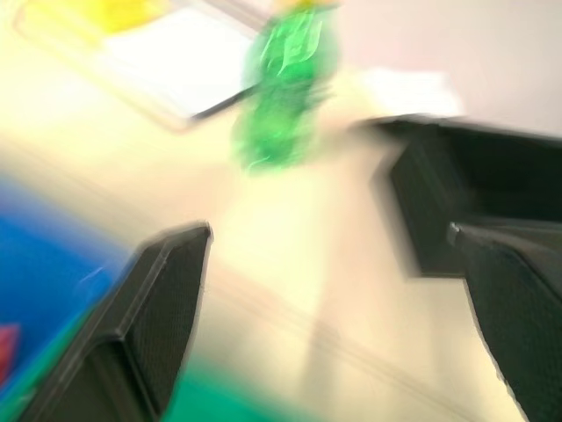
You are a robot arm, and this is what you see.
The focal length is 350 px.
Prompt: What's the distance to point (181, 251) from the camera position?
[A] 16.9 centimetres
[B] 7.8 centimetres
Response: B

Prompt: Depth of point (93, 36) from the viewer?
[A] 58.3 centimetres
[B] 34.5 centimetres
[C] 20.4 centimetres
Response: B

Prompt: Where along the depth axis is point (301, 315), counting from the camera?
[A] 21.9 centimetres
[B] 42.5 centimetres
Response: A

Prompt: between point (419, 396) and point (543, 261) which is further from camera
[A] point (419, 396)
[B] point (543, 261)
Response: A

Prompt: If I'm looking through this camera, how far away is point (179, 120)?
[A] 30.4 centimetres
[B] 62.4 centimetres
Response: A

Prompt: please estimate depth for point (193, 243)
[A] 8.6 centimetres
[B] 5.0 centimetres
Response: A

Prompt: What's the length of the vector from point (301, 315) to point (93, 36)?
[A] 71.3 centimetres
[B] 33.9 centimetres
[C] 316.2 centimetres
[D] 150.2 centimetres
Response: B

